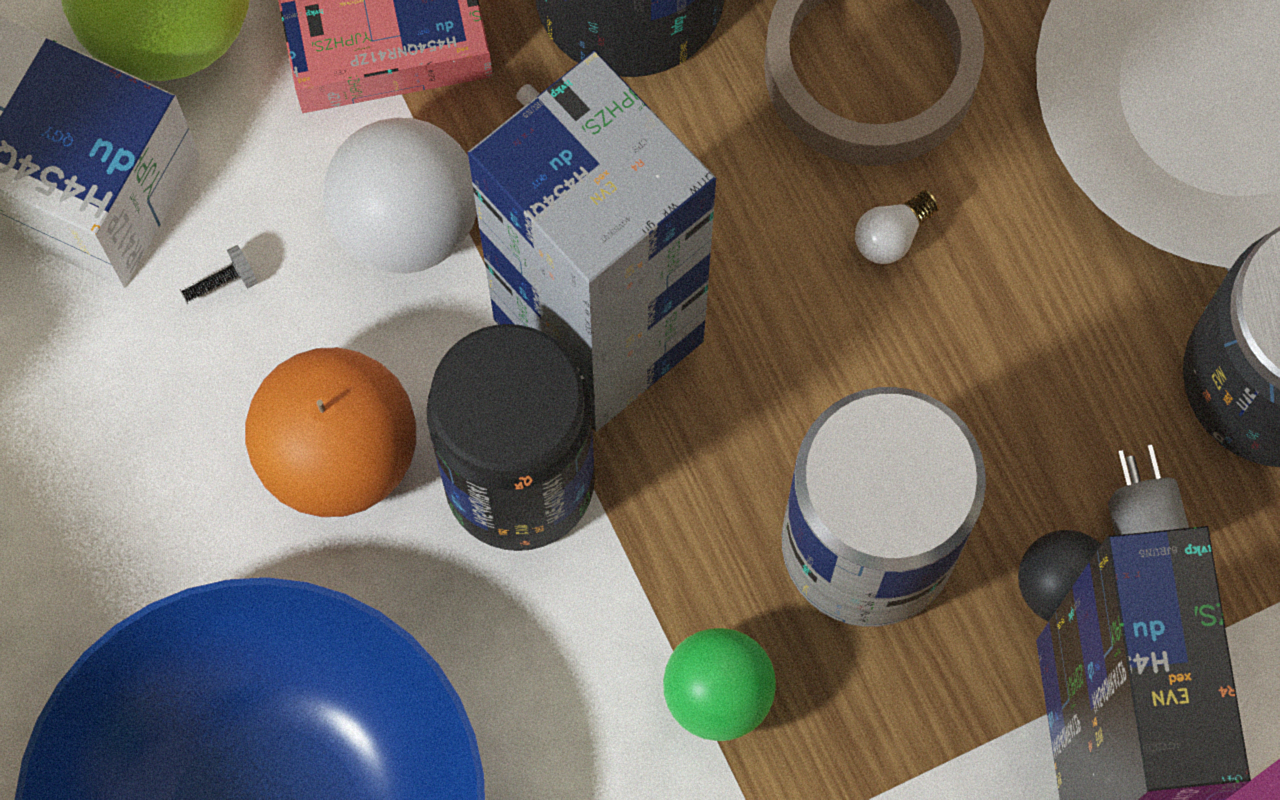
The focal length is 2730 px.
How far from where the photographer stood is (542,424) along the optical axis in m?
1.045

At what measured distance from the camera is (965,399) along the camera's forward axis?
1.180m

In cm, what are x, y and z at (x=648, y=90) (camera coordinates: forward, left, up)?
(122.2, -0.4, 13.8)

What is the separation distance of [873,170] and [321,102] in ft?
0.809

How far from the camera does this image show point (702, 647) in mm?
1105

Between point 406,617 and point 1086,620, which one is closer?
point 1086,620

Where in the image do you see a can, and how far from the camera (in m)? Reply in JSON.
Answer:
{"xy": [881, 505], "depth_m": 1.052}

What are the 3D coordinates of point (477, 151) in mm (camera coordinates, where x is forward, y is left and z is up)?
(1004, 60, 91)

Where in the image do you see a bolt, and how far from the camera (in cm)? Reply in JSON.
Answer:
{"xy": [223, 276], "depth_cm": 118.4}

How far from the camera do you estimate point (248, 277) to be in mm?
1180

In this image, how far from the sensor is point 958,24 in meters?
1.205

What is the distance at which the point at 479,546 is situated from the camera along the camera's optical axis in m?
1.161

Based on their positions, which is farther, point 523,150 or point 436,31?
point 436,31

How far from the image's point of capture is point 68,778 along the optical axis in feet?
3.620

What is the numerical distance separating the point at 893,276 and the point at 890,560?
18.9cm

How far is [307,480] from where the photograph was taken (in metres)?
1.112

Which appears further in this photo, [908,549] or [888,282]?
[888,282]

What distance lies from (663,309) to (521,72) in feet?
0.595

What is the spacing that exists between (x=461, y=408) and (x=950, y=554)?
0.197 meters
